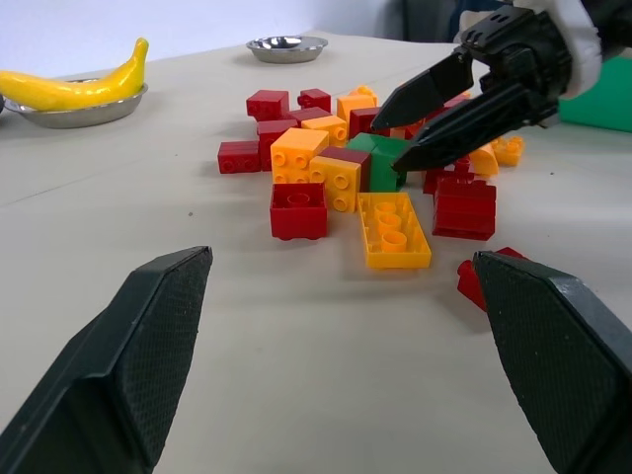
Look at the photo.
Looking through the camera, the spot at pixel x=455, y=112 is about 23 cm away.
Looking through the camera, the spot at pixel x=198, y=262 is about 9 cm away.
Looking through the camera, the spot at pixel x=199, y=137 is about 39 cm away.
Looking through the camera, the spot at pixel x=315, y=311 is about 20 cm away.
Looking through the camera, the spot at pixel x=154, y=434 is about 7 cm away.
